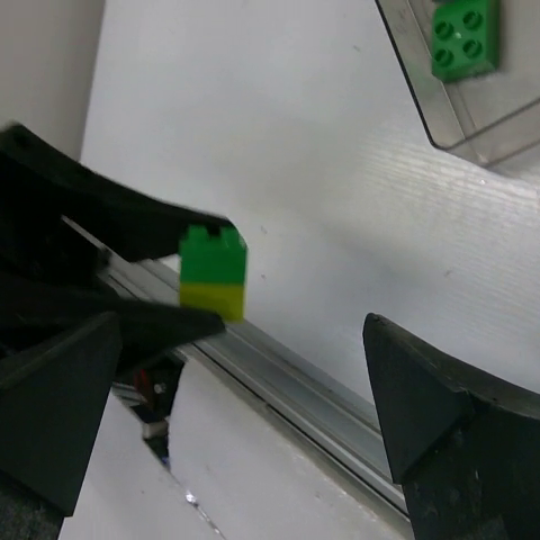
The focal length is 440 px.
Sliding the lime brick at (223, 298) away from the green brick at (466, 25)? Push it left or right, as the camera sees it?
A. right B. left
B. left
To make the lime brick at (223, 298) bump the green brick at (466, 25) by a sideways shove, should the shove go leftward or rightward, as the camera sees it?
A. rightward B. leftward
A. rightward
